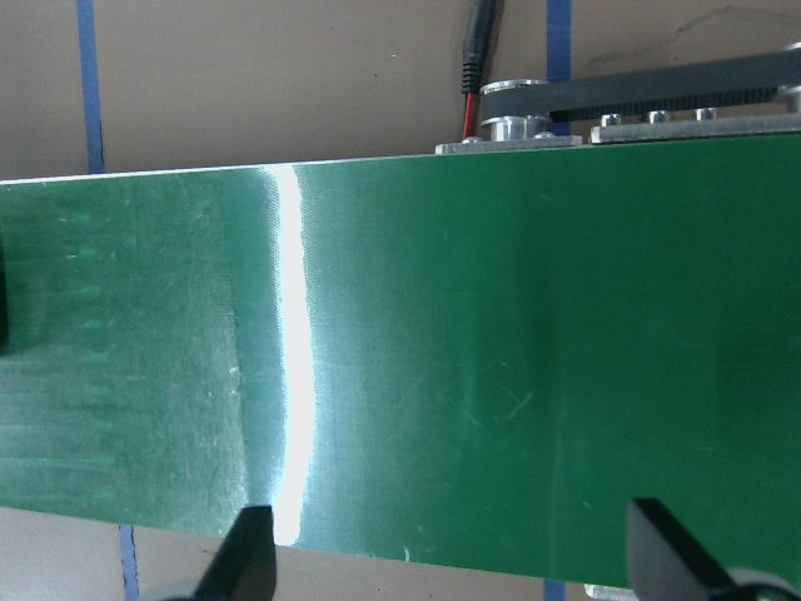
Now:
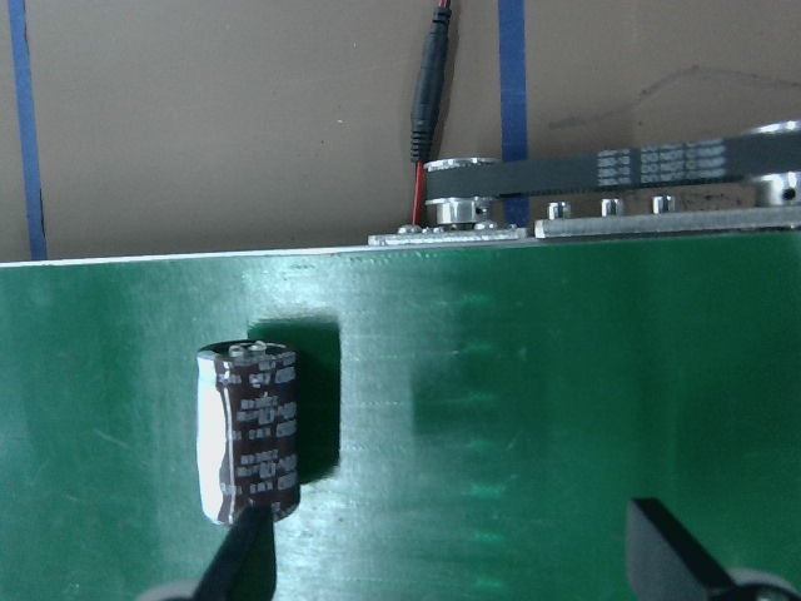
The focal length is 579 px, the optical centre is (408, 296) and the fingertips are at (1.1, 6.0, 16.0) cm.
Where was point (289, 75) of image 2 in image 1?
[346, 12]
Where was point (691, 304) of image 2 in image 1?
[732, 200]
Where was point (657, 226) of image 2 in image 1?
[702, 130]
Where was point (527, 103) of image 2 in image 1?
[571, 39]
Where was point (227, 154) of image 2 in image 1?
[283, 86]
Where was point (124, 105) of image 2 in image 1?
[184, 40]
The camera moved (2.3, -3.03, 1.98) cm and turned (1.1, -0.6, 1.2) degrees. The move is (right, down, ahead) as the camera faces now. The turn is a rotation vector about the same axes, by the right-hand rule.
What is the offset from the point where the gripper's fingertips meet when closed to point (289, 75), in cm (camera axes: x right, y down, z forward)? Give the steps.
Same point in image 1: (346, 12)
Lens distortion: small
With the camera's turn undone = (346, 12) rotated by (-1.1, 0.6, -1.2) degrees = (347, 27)
Parallax in x = 347 - 289 = 58 px
Pixels from centre = 347 - 408 = -61 px
Depth = (focal length * move right - pixels from centre * move ahead) / parallax = (579 * 2.3 - (-61) * 1.98) / 58 = (1331.7 - (-120.78)) / 58 = 1452.48 / 58 = 25.0 cm
Right of the camera = (x - centre x) * depth / focal length = (289 - 408) * 25.0 / 579 = -5.1 cm
Down from the camera = (y - centre y) * depth / focal length = (75 - 296) * 25.0 / 579 = -9.5 cm
From the fingertips = (right, down, depth) - fingertips = (-5.1, -9.5, 25.0) - (1.1, 6.0, 16.0) = (-6.2, -15.5, 9.0) cm
Between the fingers? no
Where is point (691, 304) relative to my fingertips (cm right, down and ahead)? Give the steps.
Same point in image 1: (732, 200)
Lens distortion: small
With the camera's turn undone = (732, 200) rotated by (-1.1, 0.6, -1.2) degrees = (737, 204)
Parallax in y = 204 - 304 = -100 px
Pixels from centre = 204 - 296 = -92 px
Depth = (focal length * move down - pixels from centre * move ahead) / parallax = (579 * (-3.03) - (-92) * 1.98) / (-100) = (-1754.37 - (-182.16)) / (-100) = -1572.21 / (-100) = 15.7 cm
Right of the camera = (x - centre x) * depth / focal length = (691 - 408) * 15.7 / 579 = 7.7 cm
Down from the camera = (y - centre y) * depth / focal length = (304 - 296) * 15.7 / 579 = 0.2 cm
From the fingertips = (right, down, depth) - fingertips = (7.7, 0.2, 15.7) - (1.1, 6.0, 16.0) = (6.6, -5.8, -0.3) cm
Between the fingers? no
